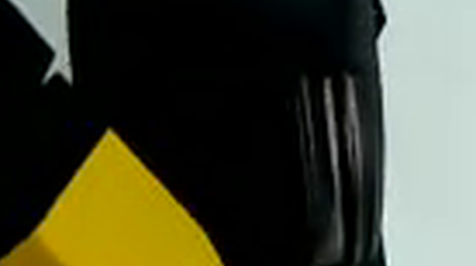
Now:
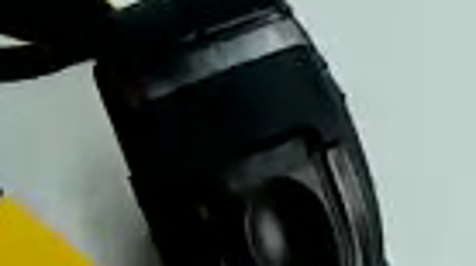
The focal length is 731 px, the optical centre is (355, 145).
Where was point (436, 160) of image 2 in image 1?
out of view
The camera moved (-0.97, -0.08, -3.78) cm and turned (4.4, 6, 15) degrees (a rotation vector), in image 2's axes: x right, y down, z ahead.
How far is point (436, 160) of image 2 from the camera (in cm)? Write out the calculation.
Match in image 1: out of view, so can't triangulate
Depth ≈ 22.8 cm
